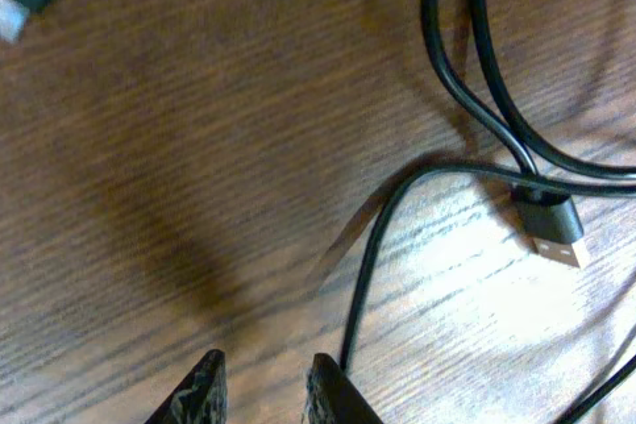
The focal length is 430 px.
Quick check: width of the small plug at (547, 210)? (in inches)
0.5 inches
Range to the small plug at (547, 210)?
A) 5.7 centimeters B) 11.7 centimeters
B
